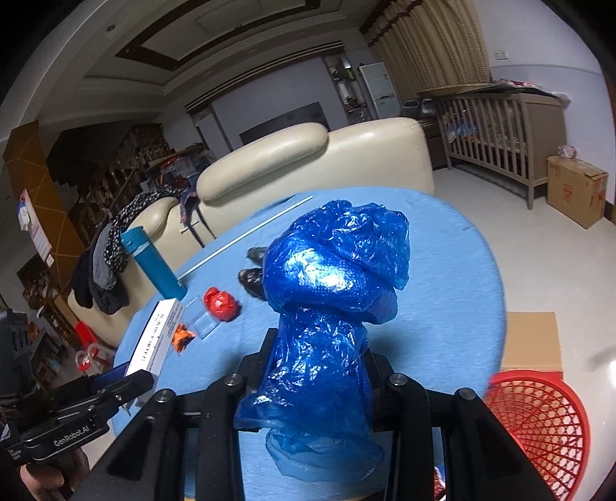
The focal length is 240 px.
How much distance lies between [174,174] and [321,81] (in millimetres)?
3166

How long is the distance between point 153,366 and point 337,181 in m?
0.782

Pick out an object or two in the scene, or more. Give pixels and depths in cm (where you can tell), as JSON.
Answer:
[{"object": "cardboard box", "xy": [578, 193]}, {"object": "wooden crib", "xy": [501, 127]}, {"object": "red mesh basket", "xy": [539, 420]}, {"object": "crumpled blue plastic bag", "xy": [335, 278], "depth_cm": 8.7}]

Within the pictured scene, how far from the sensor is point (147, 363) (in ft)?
0.512

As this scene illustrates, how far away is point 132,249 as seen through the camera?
43.8 cm

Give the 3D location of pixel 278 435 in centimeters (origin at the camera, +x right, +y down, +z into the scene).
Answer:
(-1.1, 5.6, 6.7)

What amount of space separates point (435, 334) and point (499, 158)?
6.408ft

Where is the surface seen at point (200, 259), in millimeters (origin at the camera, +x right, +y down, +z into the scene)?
(-363, -38, 715)

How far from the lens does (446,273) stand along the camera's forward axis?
28.9 cm

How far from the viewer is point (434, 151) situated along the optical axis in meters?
2.091

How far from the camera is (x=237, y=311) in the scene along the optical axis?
0.407 m

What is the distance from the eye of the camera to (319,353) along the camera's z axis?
84 millimetres

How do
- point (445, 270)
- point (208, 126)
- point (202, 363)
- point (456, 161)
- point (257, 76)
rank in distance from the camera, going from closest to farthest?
1. point (445, 270)
2. point (202, 363)
3. point (456, 161)
4. point (257, 76)
5. point (208, 126)

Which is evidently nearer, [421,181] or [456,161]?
[421,181]

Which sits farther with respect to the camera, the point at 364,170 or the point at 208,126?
the point at 208,126

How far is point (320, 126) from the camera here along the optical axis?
0.729 meters

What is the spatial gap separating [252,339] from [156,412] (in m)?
0.289

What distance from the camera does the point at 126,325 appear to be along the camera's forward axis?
123.9 cm
